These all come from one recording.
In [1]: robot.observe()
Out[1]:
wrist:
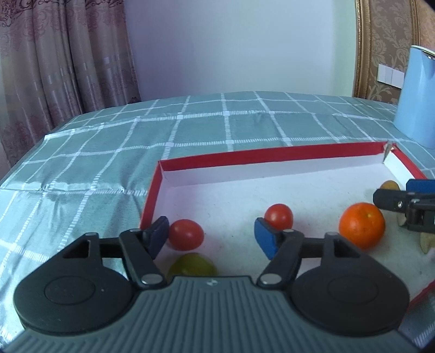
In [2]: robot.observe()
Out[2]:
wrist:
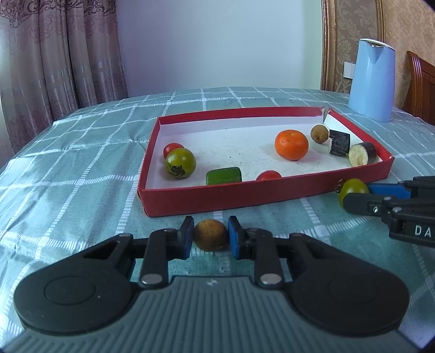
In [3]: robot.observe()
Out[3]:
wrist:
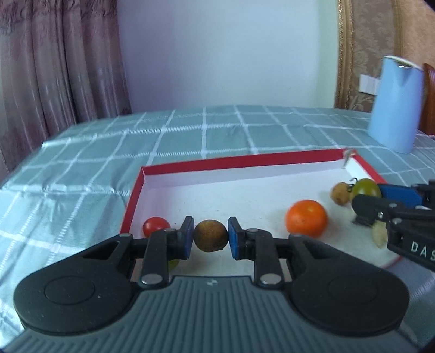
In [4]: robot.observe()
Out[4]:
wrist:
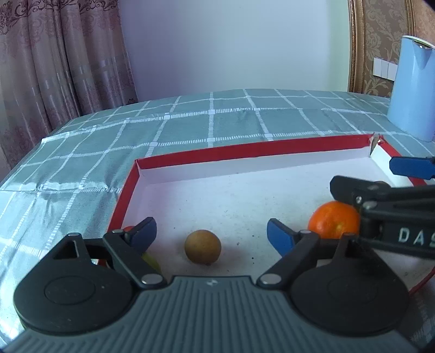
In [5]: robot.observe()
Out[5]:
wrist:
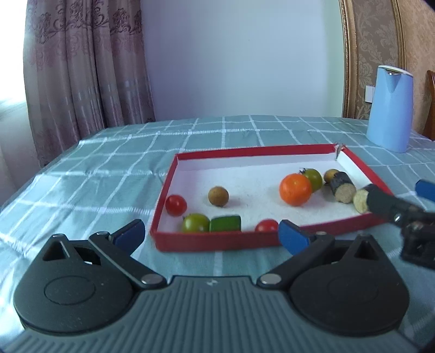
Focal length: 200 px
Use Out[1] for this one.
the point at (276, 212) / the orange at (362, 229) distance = 0.075 meters
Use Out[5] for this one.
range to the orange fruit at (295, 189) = 0.248 meters
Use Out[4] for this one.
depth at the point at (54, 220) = 0.189 meters
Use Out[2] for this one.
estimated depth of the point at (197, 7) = 0.872 meters
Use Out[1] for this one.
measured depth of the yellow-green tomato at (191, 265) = 0.116 meters
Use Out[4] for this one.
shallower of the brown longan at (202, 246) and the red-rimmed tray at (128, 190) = the brown longan
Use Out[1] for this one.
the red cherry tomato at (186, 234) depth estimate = 0.138 meters
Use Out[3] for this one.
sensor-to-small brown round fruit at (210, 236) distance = 0.130 meters
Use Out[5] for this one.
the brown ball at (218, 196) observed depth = 0.259 meters
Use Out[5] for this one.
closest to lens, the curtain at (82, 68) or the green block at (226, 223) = the green block
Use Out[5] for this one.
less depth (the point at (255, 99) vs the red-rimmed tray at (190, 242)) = the red-rimmed tray at (190, 242)
